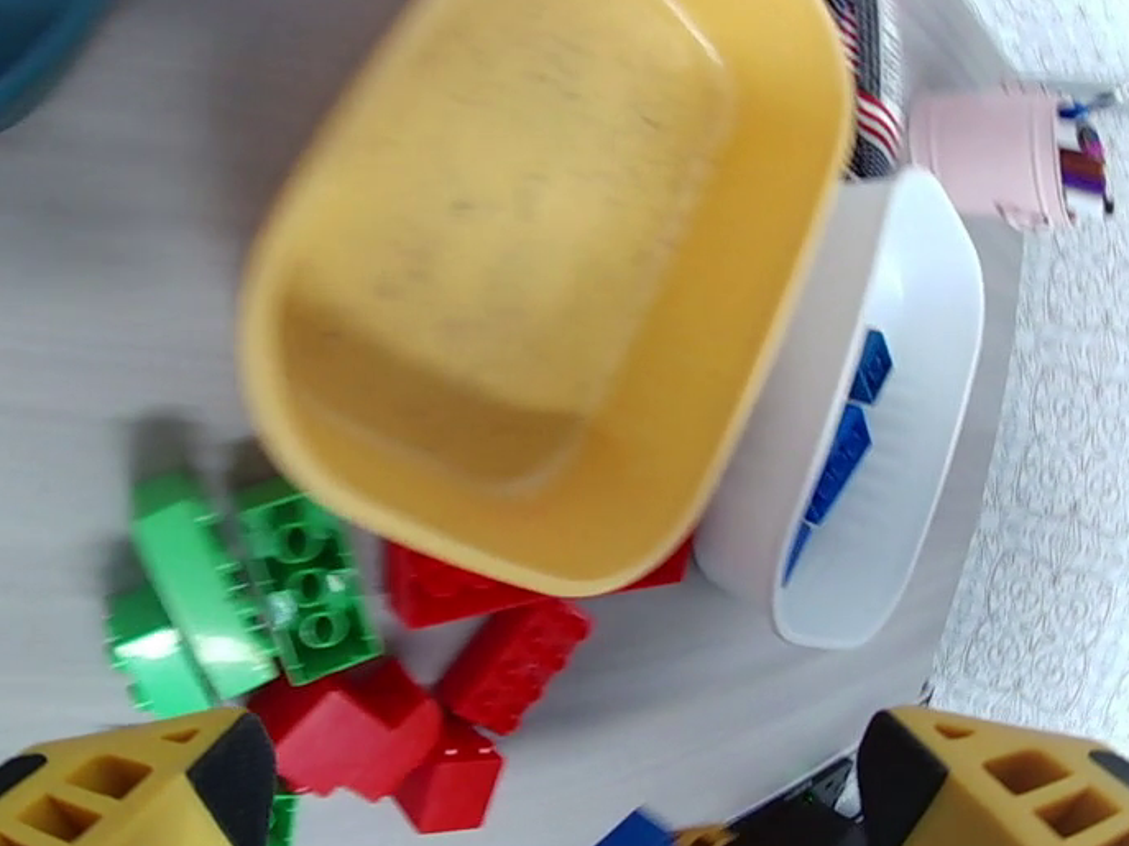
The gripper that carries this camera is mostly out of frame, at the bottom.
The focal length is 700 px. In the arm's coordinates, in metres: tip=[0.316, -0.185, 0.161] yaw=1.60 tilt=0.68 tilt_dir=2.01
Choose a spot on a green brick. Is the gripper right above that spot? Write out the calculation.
Green brick: at (301, 562)
Going straight down, the gripper lands at: (280, 514)
Error right in the image ≈ 0.006 m
Error up in the image ≈ -0.016 m
Image right, in the arm's axes = (cos(yaw), sin(yaw)) = (cos(1.60), sin(1.60)) = (-0.029, 1.000)
Image up, in the arm's axes = (-sin(yaw), cos(yaw)) = (-1.000, -0.029)
Move = error right · image right + error up · image up = 0.006 · (-0.029, 1.000) + (-0.016) · (-1.000, -0.029) = (0.016, 0.006) m
New position = tip + move = (0.316, -0.185) + (0.016, 0.006) = (0.332, -0.179) m
Length of the move = √(0.016² + 0.006²) = 0.017 m
Lined up (within 0.02 m)? 0.017 < 0.02, so yes
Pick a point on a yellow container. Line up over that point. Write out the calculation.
Yellow container: at (529, 260)
Going straight down, the gripper lands at: (280, 514)
Error right in the image ≈ 0.099 m
Error up in the image ≈ 0.073 m
Image right, in the arm's axes = (cos(yaw), sin(yaw)) = (cos(1.60), sin(1.60)) = (-0.029, 1.000)
Image up, in the arm's axes = (-sin(yaw), cos(yaw)) = (-1.000, -0.029)
Move = error right · image right + error up · image up = 0.099 · (-0.029, 1.000) + 0.073 · (-1.000, -0.029) = (-0.076, 0.097) m
New position = tip + move = (0.316, -0.185) + (-0.076, 0.097) = (0.240, -0.088) m
Length of the move = √((-0.076)² + 0.097²) = 0.123 m
Lined up to begin with (within 0.02 m)? 0.123 ≥ 0.02, so no
